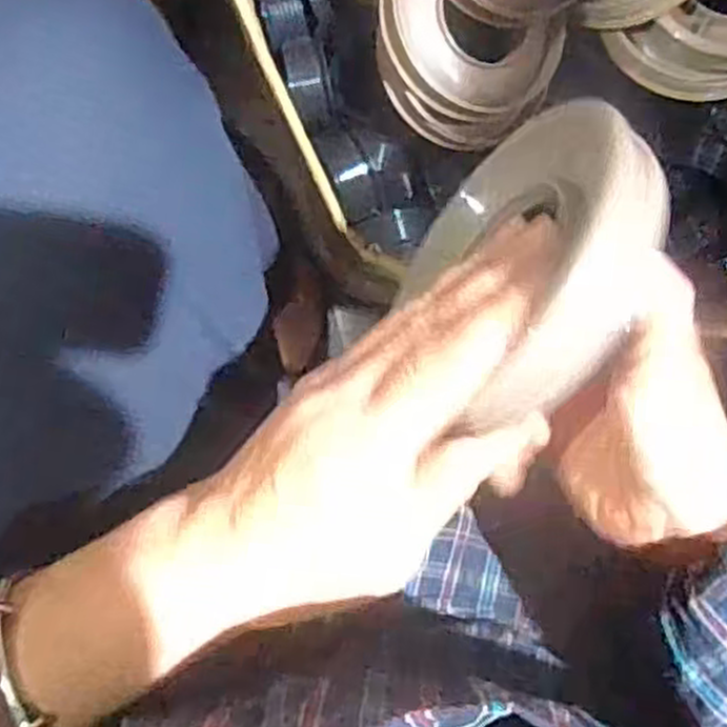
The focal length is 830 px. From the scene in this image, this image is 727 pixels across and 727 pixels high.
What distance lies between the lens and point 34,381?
1.129 ft

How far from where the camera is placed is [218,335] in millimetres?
363

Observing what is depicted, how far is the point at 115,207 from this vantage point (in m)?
0.334

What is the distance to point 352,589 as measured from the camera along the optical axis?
0.276 metres

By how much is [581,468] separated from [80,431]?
0.200 m

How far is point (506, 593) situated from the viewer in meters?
0.392

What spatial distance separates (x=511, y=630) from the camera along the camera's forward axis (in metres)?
0.384

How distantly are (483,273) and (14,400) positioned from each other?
198 millimetres

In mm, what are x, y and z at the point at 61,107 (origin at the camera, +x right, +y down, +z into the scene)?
(-114, -99, 323)

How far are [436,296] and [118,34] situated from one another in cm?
16.6

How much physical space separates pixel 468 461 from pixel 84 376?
16.2cm

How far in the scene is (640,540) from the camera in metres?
0.308

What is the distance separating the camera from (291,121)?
0.422 m

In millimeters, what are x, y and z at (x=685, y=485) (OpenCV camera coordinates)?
(116, 43, 292)

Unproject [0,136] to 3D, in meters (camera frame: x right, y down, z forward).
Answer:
(-0.136, -0.088, 0.323)

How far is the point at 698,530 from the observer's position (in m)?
0.291
